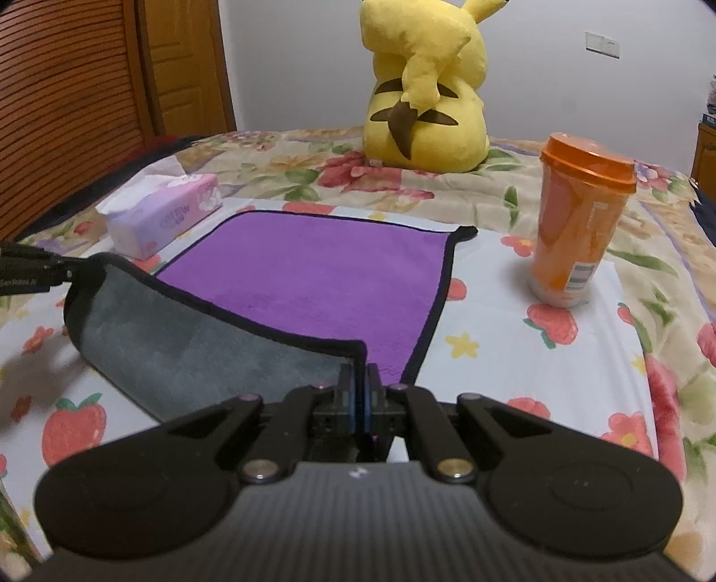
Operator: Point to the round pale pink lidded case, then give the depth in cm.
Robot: I can't spot any round pale pink lidded case.
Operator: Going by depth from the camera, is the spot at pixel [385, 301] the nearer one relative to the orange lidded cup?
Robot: no
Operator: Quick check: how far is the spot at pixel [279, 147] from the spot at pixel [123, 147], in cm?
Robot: about 47.3 centimetres
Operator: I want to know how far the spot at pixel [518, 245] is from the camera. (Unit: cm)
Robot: about 32.7 centimetres
